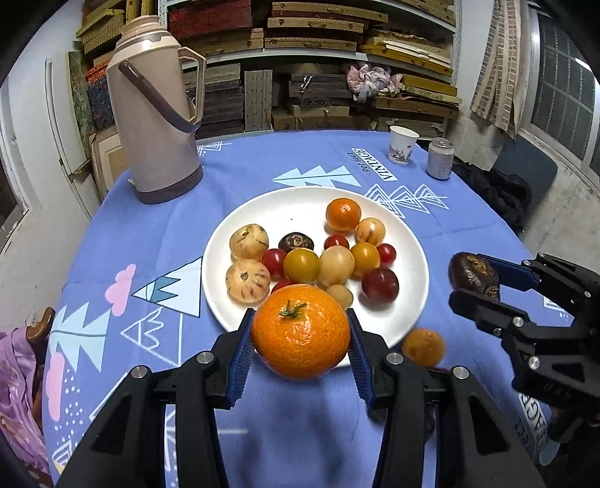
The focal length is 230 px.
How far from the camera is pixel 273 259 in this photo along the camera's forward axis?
24.2 centimetres

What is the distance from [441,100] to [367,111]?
0.55 meters

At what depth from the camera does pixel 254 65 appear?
3.198 feet

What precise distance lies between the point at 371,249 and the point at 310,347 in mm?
181

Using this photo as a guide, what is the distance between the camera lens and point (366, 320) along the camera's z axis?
0.23m

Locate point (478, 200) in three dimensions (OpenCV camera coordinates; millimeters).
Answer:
(414, -129, 412)

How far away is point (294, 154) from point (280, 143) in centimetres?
8.2

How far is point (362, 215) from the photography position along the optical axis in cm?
32.2

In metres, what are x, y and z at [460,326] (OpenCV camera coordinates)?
(0.192, 0.085, 0.222)

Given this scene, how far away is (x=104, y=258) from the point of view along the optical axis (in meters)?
0.28

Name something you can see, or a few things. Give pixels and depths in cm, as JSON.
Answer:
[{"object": "can", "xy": [439, 157], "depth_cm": 42.2}, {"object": "paper cup", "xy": [401, 144], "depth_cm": 46.2}, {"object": "white plate", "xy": [293, 210], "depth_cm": 33.6}, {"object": "mangosteen", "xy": [473, 276], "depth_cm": 11.4}, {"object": "beige thermos", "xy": [153, 113], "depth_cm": 26.9}, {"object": "orange mandarin", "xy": [300, 332], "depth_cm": 8.7}]

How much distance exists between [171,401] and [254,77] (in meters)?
1.44

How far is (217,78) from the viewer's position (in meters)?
0.95

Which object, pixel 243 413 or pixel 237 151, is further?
pixel 237 151

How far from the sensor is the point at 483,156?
114.6 cm

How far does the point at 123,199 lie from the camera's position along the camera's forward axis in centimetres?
39.7

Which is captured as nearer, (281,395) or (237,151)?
(281,395)
